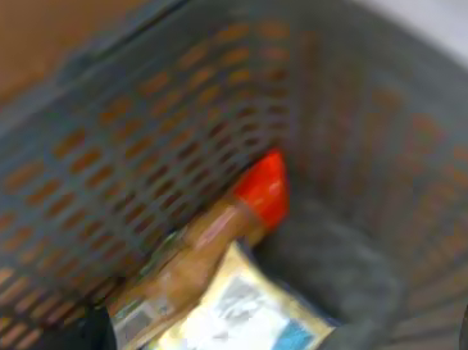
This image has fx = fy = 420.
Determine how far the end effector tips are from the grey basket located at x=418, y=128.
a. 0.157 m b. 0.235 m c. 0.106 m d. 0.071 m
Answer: b.
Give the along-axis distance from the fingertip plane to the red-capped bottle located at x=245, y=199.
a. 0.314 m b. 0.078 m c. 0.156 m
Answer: a.
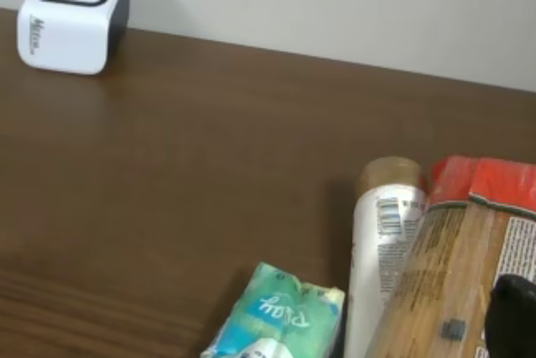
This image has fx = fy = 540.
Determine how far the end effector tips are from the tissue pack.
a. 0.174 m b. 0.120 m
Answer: a.
